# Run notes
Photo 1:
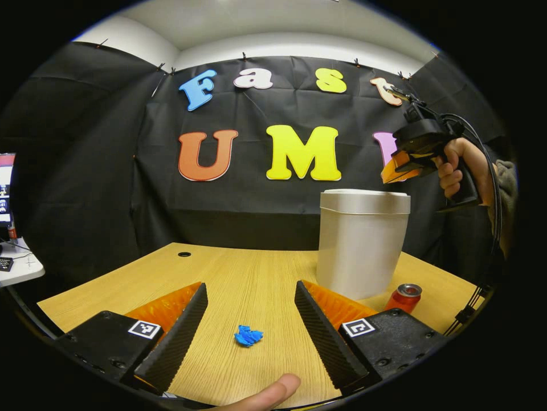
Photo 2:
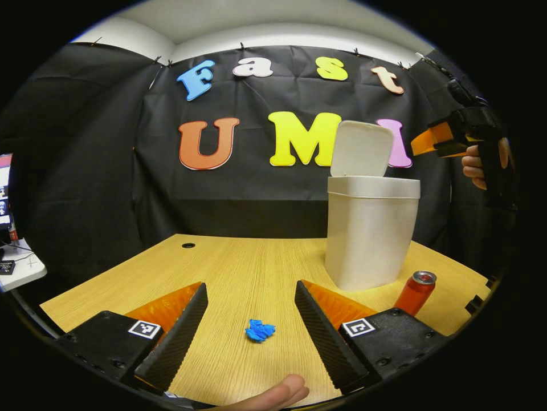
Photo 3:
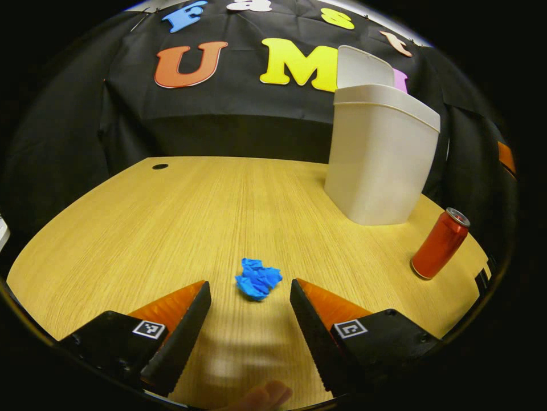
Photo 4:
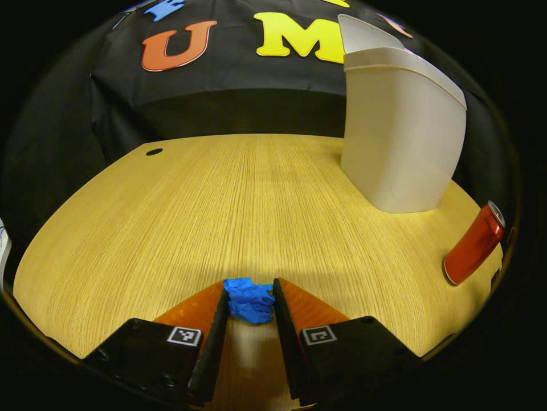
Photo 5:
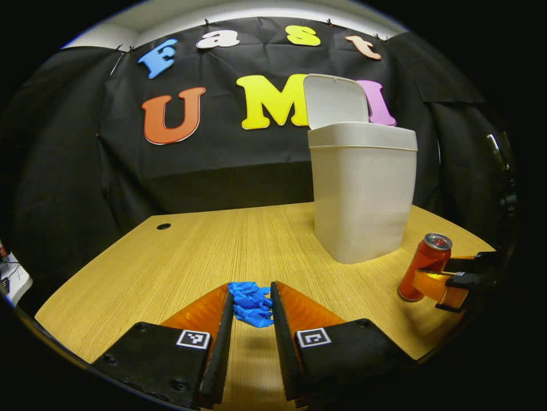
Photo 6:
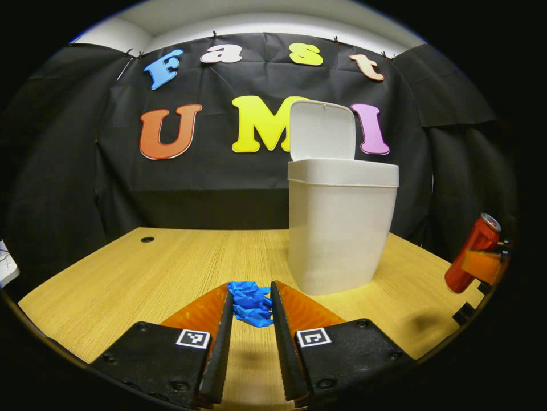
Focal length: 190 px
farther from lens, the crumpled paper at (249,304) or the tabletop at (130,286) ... The tabletop
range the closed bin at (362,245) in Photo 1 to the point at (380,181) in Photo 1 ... 26.1 in
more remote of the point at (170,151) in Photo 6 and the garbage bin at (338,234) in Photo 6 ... The point at (170,151) in Photo 6
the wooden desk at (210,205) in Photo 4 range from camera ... 9.4 in
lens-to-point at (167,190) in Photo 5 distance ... 26.3 in
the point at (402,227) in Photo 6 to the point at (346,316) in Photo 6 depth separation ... 20.4 in
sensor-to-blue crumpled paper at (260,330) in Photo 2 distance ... 8.7 in
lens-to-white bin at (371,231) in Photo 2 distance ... 12.9 in
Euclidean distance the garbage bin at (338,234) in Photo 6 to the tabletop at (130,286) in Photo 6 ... 18.0 in
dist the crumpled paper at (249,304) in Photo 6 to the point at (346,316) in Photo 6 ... 9.9 in
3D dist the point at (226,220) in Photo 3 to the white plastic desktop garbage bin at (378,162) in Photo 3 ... 10.9 in
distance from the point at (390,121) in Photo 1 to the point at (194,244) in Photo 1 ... 51.6 in
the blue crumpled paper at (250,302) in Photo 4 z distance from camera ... 4.7 in
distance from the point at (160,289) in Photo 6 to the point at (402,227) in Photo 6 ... 40.8 in
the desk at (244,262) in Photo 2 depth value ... 20.3 in
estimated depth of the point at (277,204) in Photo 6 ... 29.0 in
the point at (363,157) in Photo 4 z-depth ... 10.3 in
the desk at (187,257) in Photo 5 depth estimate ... 14.6 in
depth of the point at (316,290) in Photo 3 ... 5.0 in
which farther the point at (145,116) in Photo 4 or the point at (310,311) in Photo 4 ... The point at (145,116) in Photo 4
